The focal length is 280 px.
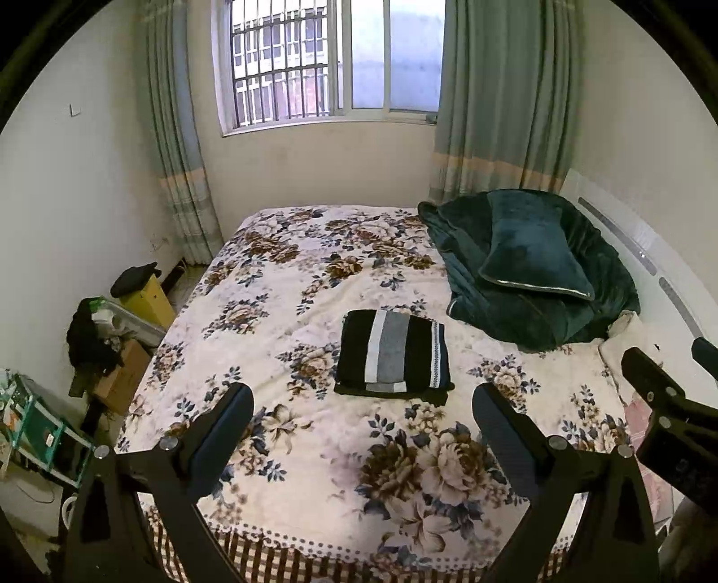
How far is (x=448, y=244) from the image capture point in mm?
1091

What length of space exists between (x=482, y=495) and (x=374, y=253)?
0.951m

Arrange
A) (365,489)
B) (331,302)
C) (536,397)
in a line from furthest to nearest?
1. (331,302)
2. (536,397)
3. (365,489)

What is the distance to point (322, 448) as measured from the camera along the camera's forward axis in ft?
1.793

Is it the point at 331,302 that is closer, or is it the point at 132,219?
the point at 331,302

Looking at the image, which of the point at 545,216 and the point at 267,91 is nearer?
the point at 545,216

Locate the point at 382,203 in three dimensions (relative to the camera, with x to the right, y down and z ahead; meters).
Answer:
(0.125, -0.596, 1.680)

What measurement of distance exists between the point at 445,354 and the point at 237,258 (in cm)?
94.9

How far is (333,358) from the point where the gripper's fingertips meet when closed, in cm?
62.7

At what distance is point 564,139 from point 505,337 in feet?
4.626

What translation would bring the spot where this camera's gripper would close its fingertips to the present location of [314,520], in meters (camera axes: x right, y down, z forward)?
(-0.097, 0.418, 0.283)

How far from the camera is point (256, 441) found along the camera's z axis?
0.542 metres

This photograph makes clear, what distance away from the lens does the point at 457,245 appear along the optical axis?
1043 millimetres

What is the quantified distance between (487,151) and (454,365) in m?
1.285

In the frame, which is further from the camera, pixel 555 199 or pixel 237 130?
pixel 237 130

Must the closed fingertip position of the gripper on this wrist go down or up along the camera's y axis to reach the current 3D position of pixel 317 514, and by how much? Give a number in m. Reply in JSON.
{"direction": "down", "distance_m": 0.409}

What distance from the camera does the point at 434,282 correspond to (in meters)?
1.001

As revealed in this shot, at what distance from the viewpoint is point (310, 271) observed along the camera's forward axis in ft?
3.436

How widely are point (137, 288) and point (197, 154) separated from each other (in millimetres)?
965

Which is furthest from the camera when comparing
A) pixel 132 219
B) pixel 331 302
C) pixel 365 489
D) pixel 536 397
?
pixel 132 219

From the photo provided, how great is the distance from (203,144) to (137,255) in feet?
2.929

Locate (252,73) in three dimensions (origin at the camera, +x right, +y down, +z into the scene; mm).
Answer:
(-740, -1510, 1280)

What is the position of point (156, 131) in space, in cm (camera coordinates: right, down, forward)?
(-132.2, -106.4, 113.9)

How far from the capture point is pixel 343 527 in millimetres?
404

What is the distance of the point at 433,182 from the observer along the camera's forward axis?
4.958 feet

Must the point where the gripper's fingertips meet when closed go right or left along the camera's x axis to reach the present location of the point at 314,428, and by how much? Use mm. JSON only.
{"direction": "left", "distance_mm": 111}

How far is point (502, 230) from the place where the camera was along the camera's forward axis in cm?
90.5
